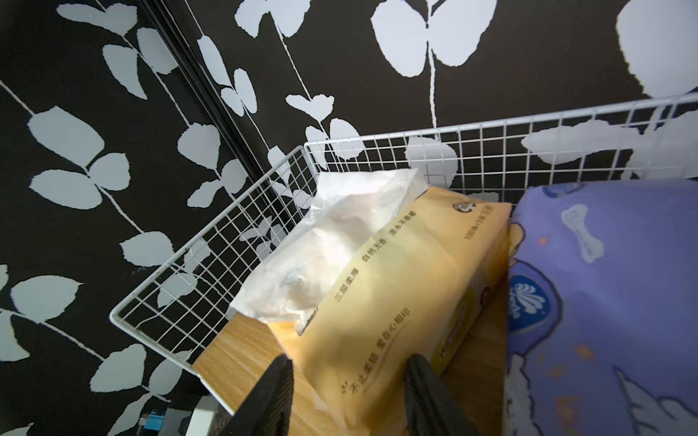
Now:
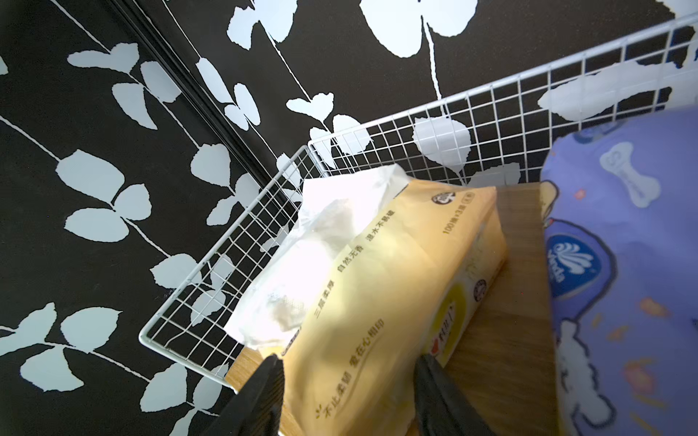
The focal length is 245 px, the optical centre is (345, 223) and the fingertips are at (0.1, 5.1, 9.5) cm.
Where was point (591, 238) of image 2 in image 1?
[546, 282]
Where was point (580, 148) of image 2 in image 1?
[547, 201]
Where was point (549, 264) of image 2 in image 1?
[509, 300]
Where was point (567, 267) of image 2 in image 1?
[523, 306]
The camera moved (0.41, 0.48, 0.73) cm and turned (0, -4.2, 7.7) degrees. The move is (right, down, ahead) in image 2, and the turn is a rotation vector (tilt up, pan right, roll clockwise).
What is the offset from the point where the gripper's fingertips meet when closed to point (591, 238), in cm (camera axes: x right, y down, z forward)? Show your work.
Same point in image 1: (546, 282)
Lens distortion: small, but non-square pixels can throw off triangulation
Depth ≈ 8.4 cm
Right of the camera = (x − centre x) × depth ÷ focal length = (591 − 345) × 8.4 ÷ 245 = 8.4 cm
Down from the camera = (y − centre y) × depth ÷ focal length = (238 − 223) × 8.4 ÷ 245 = 0.5 cm
From the fingertips = (right, down, depth) − fingertips = (8.4, 0.5, 8.4) − (0.1, 5.1, 9.5) = (8.3, -4.6, -1.1) cm
Between the fingers? no
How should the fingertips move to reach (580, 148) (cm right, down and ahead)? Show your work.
Same point in image 1: (547, 201)
Lens distortion: small, but non-square pixels can throw off triangulation
Depth ≈ 10.0 cm
Right of the camera ≈ 9.6 cm
Down from the camera ≈ -2.9 cm
From the fingertips = (right, down, depth) − fingertips = (9.6, -2.9, 10.0) − (0.1, 5.1, 9.5) = (9.5, -8.0, 0.5) cm
Between the fingers? no
